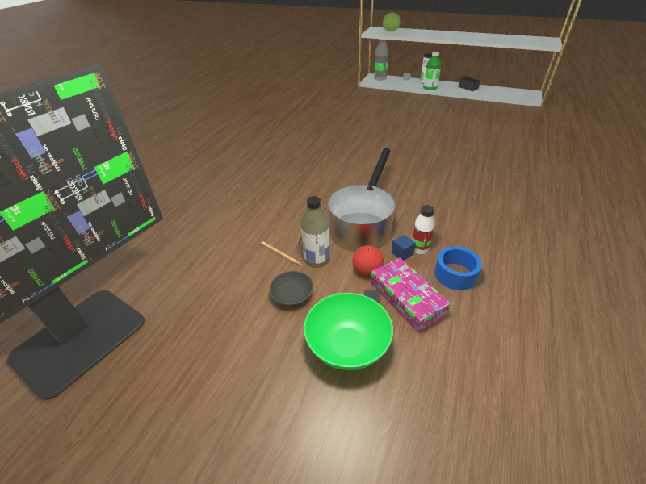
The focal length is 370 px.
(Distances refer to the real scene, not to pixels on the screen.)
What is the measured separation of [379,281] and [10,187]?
68.1 cm

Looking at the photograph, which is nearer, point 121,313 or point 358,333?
point 358,333

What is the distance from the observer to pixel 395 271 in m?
0.84

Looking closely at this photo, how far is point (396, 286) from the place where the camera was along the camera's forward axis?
0.81 m

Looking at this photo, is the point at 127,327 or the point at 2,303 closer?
the point at 2,303

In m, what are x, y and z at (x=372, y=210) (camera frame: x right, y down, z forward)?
(0.140, -0.088, 1.050)

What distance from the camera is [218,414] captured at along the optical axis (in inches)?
25.75

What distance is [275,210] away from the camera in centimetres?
109.1

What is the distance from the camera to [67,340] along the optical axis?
76.1cm

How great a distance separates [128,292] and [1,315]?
0.844ft

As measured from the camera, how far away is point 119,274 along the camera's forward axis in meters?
0.92

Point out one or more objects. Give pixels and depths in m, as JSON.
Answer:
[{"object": "bottle", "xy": [424, 230], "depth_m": 0.886}, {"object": "pot", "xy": [362, 211], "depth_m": 1.063}, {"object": "cube", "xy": [403, 247], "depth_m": 0.901}]

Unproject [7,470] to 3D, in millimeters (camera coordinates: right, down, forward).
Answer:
(-505, 367, 597)

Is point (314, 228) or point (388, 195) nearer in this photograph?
point (314, 228)

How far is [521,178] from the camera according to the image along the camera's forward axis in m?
1.18

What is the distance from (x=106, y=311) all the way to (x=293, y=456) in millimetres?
518

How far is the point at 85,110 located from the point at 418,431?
0.78 metres

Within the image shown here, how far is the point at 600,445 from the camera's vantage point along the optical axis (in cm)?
59.8
